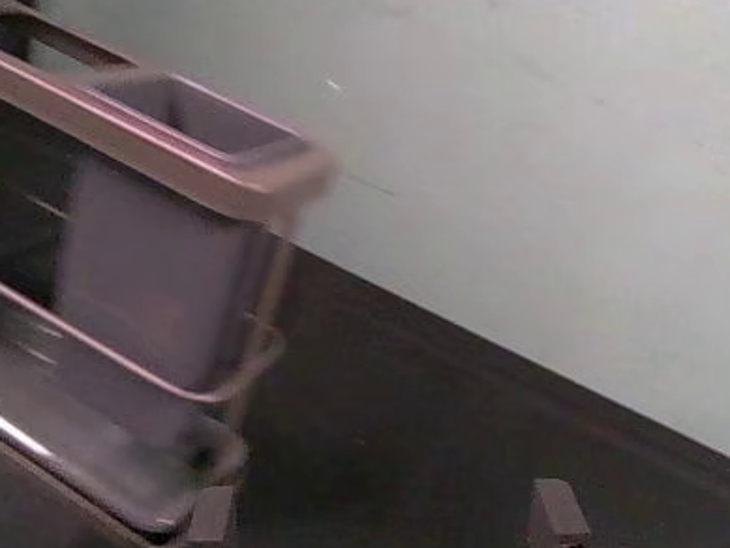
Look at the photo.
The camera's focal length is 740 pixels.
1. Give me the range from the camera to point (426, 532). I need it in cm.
35.6
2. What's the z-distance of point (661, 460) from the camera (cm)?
45.7
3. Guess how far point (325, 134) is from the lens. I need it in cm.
82.9
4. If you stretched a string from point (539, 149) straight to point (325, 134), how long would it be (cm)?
23.6
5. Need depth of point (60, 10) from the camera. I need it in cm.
88.9
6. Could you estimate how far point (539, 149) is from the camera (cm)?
75.5
